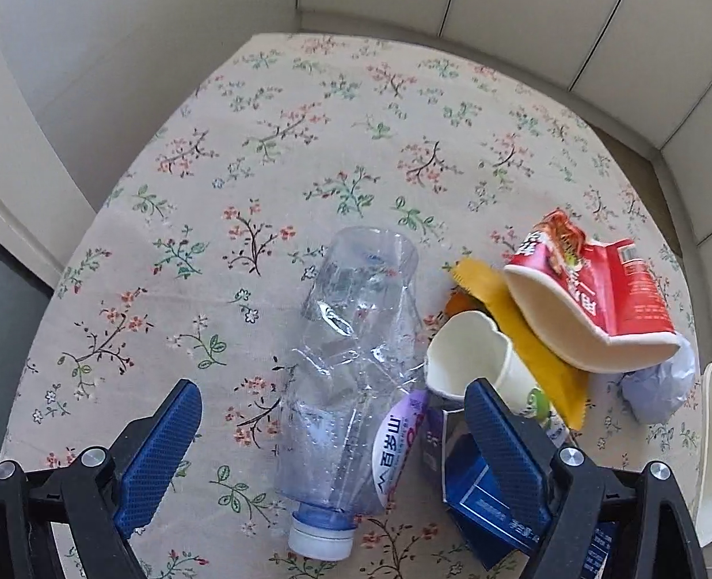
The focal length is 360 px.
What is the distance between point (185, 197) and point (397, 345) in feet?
0.616

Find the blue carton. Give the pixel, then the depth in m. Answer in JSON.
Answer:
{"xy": [487, 500], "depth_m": 0.121}

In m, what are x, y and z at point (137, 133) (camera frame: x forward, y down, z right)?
(0.398, -0.221, -0.306)

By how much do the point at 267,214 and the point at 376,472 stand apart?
18.3 cm

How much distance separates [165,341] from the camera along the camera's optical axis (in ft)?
0.645

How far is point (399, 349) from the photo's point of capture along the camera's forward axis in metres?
0.188

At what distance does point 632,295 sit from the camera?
0.624 ft

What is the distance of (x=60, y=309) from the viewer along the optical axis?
18.9 centimetres

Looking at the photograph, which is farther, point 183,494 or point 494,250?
point 494,250

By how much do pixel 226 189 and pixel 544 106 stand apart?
0.387 metres

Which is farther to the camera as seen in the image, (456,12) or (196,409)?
(456,12)

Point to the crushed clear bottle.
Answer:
(356, 339)

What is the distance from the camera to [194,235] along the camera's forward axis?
22.7 centimetres

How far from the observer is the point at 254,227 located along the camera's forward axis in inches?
9.37

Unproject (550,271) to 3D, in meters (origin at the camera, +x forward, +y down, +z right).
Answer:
(0.185, -0.010, 0.114)

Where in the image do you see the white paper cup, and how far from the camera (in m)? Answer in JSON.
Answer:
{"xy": [472, 356], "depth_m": 0.161}

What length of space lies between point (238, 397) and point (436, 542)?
0.149 meters

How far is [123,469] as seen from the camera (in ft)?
0.200

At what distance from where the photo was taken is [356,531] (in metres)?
0.170

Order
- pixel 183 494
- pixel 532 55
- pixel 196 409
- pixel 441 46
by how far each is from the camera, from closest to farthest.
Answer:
pixel 196 409, pixel 183 494, pixel 532 55, pixel 441 46
